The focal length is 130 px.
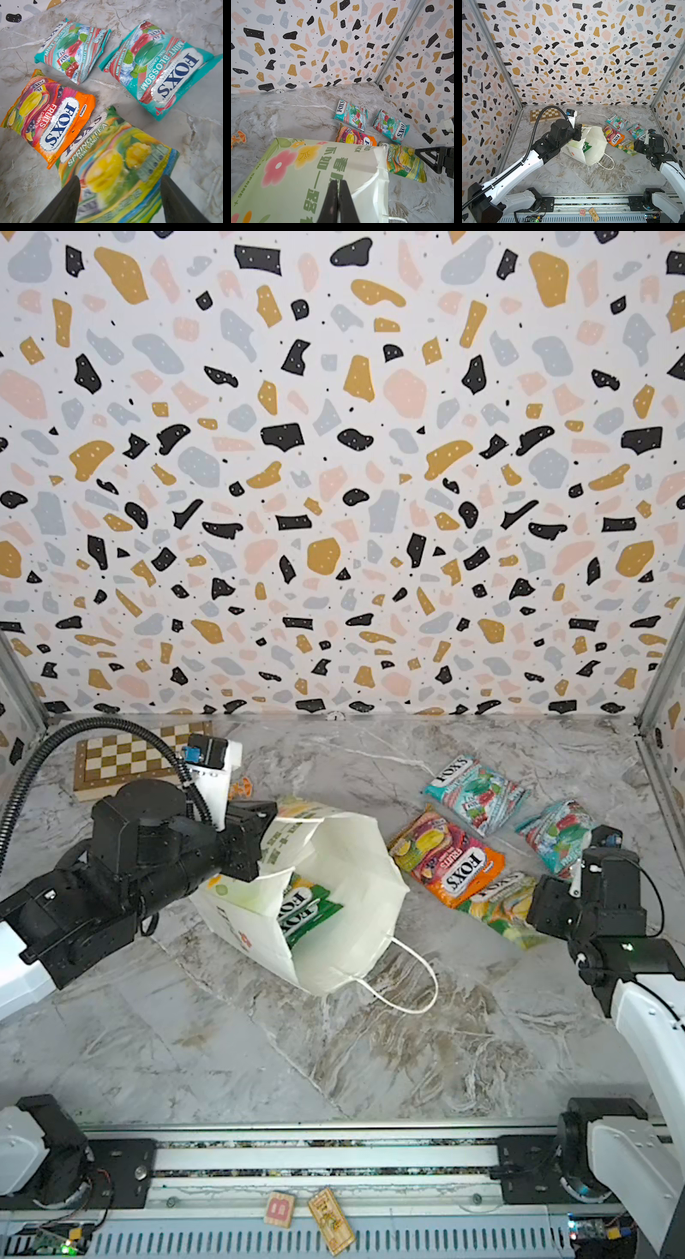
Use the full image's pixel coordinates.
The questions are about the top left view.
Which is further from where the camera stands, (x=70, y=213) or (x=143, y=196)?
(x=143, y=196)

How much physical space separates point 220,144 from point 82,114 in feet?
0.740

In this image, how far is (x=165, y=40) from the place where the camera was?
0.198m

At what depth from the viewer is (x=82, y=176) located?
0.502ft

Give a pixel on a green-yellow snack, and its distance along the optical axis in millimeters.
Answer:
[114, 154], 151 millimeters

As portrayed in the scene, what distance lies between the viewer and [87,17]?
32.9 cm

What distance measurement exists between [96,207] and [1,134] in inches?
11.19

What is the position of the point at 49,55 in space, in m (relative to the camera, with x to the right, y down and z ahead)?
(-0.130, -0.110, 0.275)

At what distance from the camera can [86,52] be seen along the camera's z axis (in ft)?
0.852

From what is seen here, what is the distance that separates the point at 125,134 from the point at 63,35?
0.827ft

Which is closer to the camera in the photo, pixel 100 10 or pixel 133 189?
pixel 133 189

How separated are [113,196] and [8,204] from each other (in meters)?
0.230

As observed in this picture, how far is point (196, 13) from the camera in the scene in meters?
0.241

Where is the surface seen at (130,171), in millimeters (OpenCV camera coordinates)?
(22, 61, 137)

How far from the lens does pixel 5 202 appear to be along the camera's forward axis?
0.805 feet

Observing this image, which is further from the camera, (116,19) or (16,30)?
(16,30)

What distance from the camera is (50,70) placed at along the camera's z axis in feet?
1.020

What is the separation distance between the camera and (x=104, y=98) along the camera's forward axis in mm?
248
